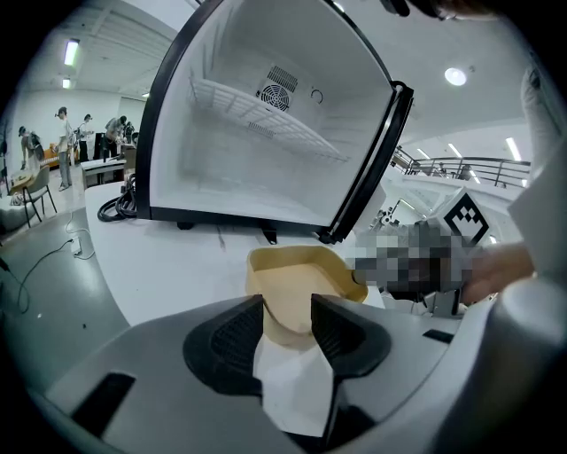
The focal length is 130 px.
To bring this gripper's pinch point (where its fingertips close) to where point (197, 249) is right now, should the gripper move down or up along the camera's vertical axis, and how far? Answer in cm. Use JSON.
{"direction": "up", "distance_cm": 2.2}

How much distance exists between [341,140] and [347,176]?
11.1 centimetres

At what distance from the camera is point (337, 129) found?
0.325m

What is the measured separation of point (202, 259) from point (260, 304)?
0.127m

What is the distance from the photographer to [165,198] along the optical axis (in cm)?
15.0

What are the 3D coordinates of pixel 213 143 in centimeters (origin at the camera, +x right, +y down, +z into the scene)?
(-18.6, -21.8, 28.2)

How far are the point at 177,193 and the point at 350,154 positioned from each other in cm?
38.4

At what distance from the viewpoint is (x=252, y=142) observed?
0.329 metres

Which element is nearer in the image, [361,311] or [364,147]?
[361,311]

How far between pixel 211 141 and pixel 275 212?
0.252 metres

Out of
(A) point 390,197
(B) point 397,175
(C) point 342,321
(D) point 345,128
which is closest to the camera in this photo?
(C) point 342,321

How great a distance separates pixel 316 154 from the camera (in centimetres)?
38.2

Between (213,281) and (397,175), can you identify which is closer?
(213,281)

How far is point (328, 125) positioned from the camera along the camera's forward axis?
34.9 centimetres

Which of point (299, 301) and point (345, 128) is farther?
point (345, 128)

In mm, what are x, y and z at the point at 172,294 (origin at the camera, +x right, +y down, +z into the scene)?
(-127, 74, 114)

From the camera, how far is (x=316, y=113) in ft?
1.151

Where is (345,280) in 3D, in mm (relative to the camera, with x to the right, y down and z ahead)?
(101, 89, 210)

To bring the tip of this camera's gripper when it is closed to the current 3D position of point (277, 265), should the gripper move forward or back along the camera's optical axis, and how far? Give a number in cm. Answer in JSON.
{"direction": "forward", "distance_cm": 7.1}

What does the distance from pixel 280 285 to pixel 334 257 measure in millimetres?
115

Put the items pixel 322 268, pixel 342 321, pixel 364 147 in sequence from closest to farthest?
1. pixel 342 321
2. pixel 322 268
3. pixel 364 147

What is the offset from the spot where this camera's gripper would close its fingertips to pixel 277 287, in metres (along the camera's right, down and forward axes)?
(-0.018, 0.017, 0.042)

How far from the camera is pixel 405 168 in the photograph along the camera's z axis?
3.919 metres

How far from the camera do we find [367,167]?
280mm

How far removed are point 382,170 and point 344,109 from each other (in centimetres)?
22.6

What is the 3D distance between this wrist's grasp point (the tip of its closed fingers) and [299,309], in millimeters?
54

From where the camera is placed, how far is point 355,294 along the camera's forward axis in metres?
0.191
